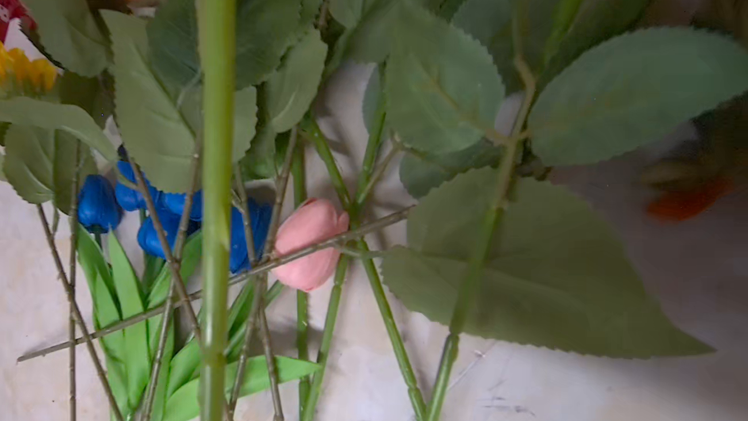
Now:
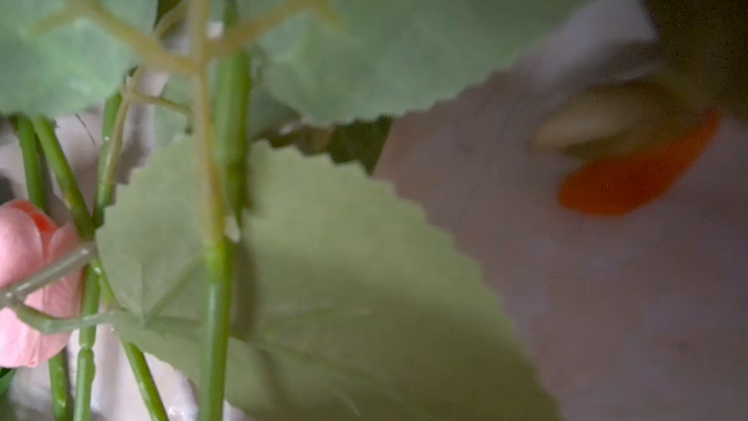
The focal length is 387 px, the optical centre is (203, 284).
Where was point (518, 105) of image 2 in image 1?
[626, 165]
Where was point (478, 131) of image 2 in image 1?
[602, 176]
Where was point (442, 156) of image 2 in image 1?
[580, 188]
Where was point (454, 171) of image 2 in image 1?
[587, 196]
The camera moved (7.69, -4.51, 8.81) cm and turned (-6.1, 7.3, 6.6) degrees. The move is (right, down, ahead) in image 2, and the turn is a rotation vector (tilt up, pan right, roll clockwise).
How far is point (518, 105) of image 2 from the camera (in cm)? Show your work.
Match in image 1: (626, 165)
Lens distortion: small, but non-square pixels can throw off triangulation
Depth ≈ 7.8 cm
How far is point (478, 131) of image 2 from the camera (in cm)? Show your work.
Match in image 1: (602, 176)
Lens distortion: small, but non-square pixels can throw off triangulation
Depth ≈ 8.1 cm
